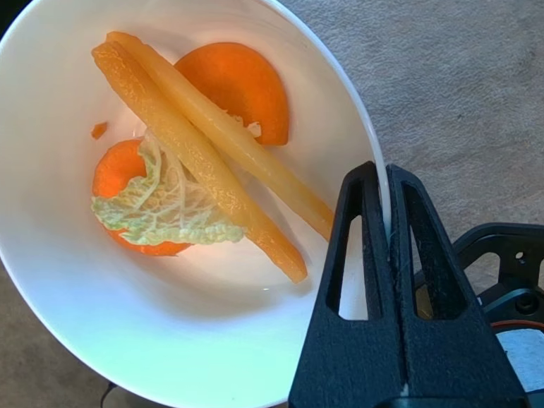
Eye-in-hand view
How far away does the scraps at pixel <195, 150> sit from the point where this was shot? Report lengths in centimetres. Return JSON.
Answer: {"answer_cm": 13.2}
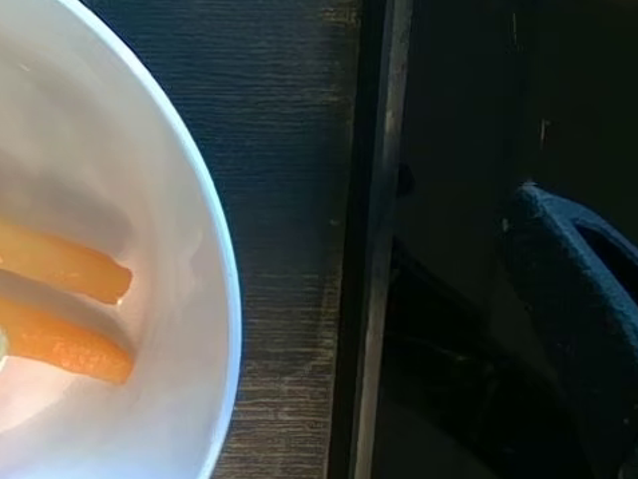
How far away does pixel <22, 420> sit from the point where this was shot? Report lengths in centimetres. Return JSON.
Answer: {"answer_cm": 16.1}
